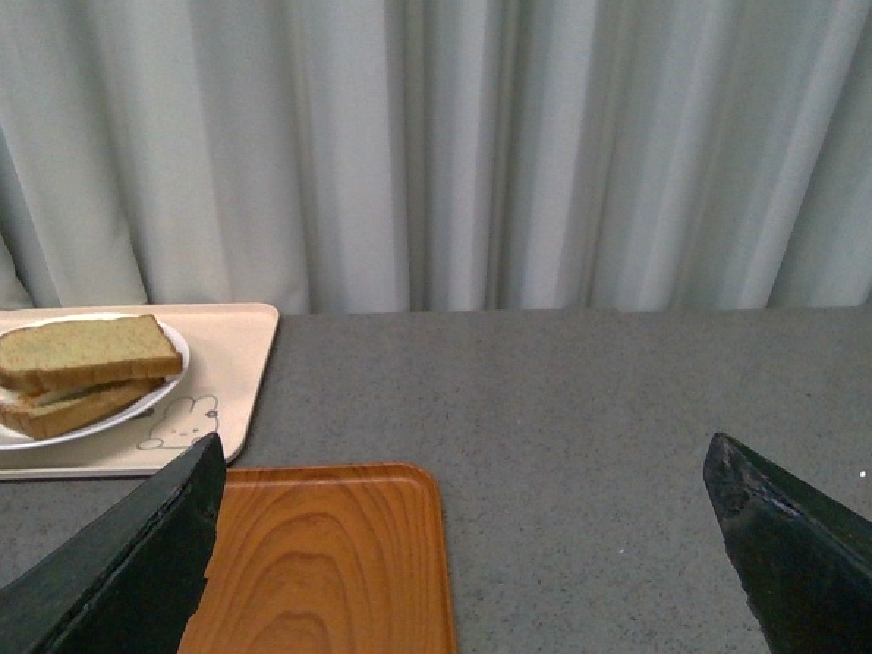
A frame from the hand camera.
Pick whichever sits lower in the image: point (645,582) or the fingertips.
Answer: Point (645,582).
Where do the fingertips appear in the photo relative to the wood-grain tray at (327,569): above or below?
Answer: Above.
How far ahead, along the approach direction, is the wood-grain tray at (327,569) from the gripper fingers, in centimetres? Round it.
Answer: 18 cm.
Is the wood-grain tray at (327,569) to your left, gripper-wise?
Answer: Yep.
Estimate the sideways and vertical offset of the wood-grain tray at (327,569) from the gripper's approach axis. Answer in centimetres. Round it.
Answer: Left 6 cm and down 28 cm.
